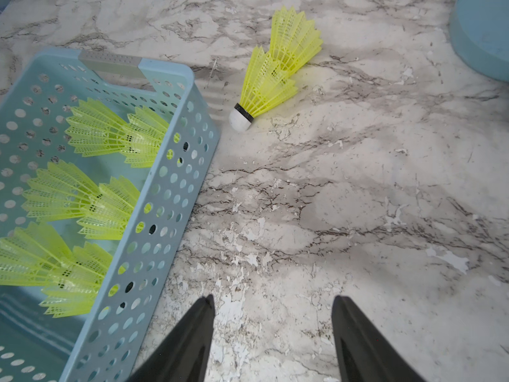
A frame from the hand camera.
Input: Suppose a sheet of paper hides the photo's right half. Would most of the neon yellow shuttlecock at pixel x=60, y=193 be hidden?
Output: no
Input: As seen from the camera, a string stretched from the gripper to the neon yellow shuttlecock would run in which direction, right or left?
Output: left
